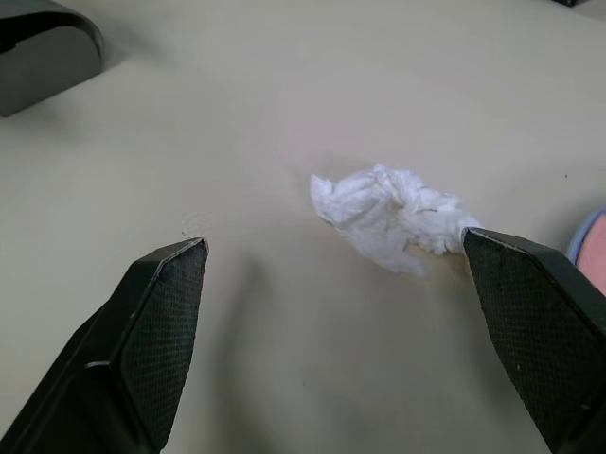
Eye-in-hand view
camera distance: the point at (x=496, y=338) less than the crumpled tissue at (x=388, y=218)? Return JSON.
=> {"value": true}
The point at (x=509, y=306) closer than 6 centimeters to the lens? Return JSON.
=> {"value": false}
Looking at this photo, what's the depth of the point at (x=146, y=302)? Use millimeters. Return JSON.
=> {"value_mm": 64}
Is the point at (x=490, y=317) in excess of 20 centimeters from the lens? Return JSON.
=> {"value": false}
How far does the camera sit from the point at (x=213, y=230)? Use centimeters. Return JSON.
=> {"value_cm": 13.8}
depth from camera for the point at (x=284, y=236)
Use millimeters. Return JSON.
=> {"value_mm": 139}
